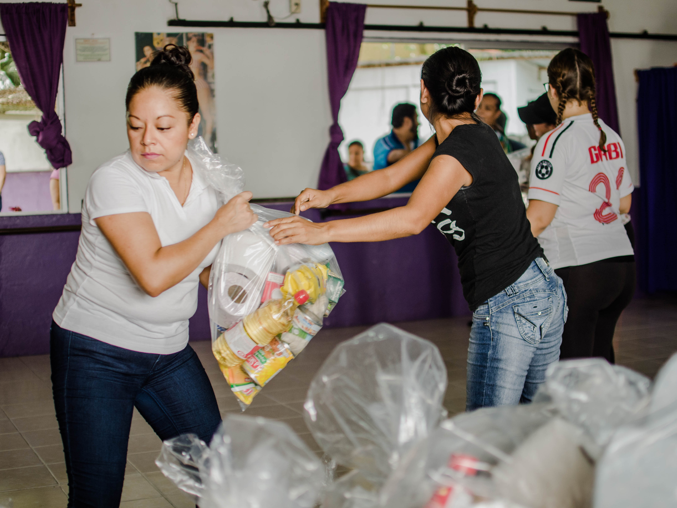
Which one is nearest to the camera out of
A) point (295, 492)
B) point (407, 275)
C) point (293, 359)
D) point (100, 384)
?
point (295, 492)

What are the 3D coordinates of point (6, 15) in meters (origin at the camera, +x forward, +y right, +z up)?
(4.81, -2.35, 1.69)

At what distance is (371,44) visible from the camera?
20.0ft

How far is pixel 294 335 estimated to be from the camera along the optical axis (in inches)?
64.0

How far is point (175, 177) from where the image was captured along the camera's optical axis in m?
1.66

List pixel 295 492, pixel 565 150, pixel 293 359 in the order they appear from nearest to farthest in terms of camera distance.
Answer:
pixel 295 492 → pixel 565 150 → pixel 293 359

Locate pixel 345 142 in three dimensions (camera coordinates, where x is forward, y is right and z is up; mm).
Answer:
(6574, 72, 1087)

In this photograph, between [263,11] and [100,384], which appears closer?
[100,384]

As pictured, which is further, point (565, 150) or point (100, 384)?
point (565, 150)

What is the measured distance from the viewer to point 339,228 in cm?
163

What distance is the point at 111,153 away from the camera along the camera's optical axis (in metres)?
5.16

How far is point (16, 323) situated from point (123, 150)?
151 cm

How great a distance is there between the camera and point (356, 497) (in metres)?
1.04

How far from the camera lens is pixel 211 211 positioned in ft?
5.66

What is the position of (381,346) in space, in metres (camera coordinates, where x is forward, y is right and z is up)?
(1.13, 0.07, -0.16)

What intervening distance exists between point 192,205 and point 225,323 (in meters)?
0.30

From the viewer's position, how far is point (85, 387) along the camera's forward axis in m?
1.50

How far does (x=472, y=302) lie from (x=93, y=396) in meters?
0.96

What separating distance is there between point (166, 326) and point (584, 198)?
1610 millimetres

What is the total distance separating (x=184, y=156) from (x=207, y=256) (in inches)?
11.0

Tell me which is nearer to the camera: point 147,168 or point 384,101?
point 147,168

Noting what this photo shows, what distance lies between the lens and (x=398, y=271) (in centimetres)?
589

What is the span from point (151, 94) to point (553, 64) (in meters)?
1.62
